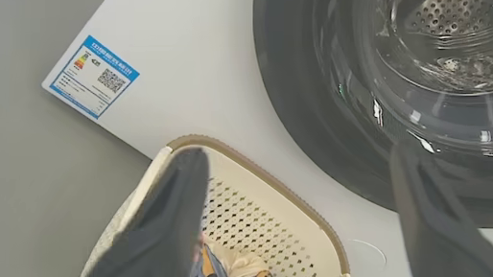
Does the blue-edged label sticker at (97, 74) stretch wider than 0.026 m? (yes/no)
Yes
